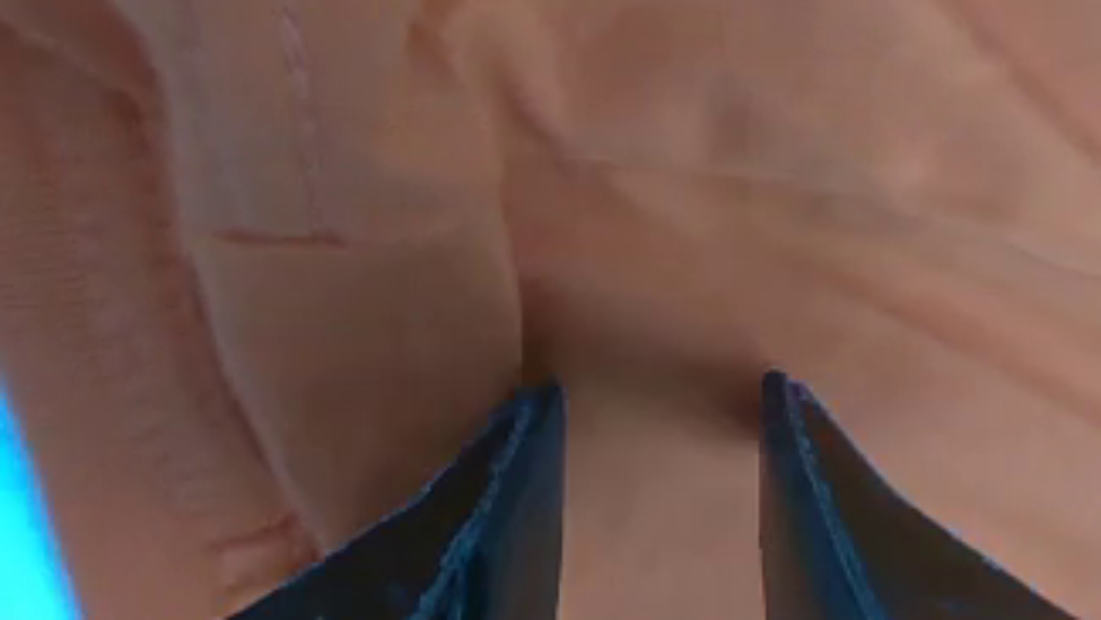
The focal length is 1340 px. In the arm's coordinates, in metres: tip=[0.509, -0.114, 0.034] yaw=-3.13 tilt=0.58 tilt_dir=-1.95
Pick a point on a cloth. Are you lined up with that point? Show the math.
Cloth: pixel (360, 49)
Where the gripper would land: (641, 384)
Error right in the picture ≈ -0.029 m
Error up in the picture ≈ 0.042 m
Picture right, in the arm's axes = (cos(yaw), sin(yaw)) = (cos(-3.13), sin(-3.13)) = (-1.000, -0.012)
Picture up, in the arm's axes = (-sin(yaw), cos(yaw)) = (0.012, -1.000)
Move = error right × picture right + error up × picture up = -0.029 × (-1.000, -0.012) + 0.042 × (0.012, -1.000) = (0.030, -0.042) m
Target = tip + move = (0.509, -0.114) + (0.030, -0.042) = (0.539, -0.156) m
Length of the move = √(0.030² + (-0.042)²) = 0.052 m
Lined up (within 0.02 m)? 0.052 ≥ 0.02, so no
